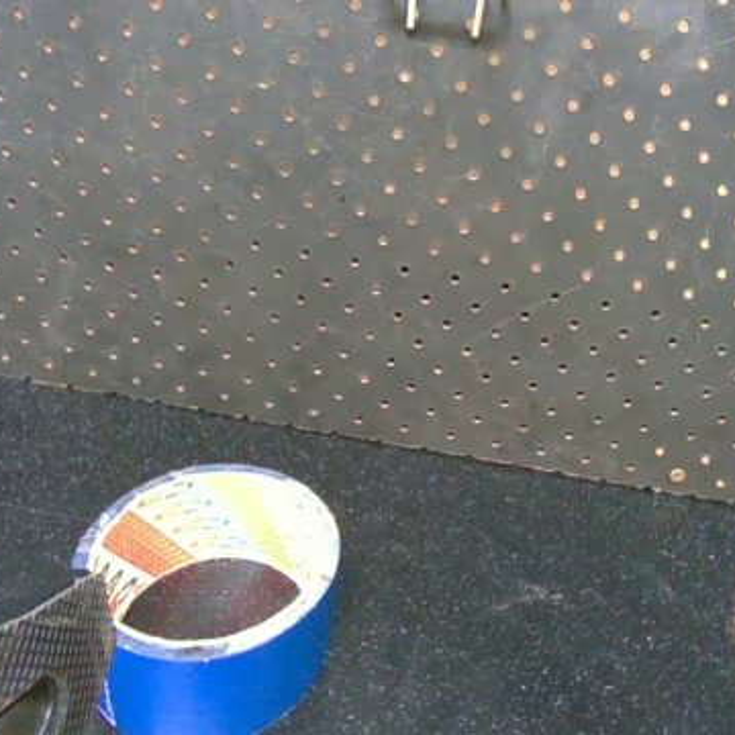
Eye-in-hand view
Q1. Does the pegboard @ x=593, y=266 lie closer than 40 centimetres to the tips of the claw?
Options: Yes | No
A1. Yes

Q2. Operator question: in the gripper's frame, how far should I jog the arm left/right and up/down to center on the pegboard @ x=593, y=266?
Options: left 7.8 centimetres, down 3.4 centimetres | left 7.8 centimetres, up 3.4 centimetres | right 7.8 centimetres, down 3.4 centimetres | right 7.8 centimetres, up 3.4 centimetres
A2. right 7.8 centimetres, down 3.4 centimetres

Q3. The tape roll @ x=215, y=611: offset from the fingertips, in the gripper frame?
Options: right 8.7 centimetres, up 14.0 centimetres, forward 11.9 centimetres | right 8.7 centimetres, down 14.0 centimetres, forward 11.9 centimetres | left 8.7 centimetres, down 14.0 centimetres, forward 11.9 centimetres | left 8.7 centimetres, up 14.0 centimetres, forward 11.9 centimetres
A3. left 8.7 centimetres, down 14.0 centimetres, forward 11.9 centimetres

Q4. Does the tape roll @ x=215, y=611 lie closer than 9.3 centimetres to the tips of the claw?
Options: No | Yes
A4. No

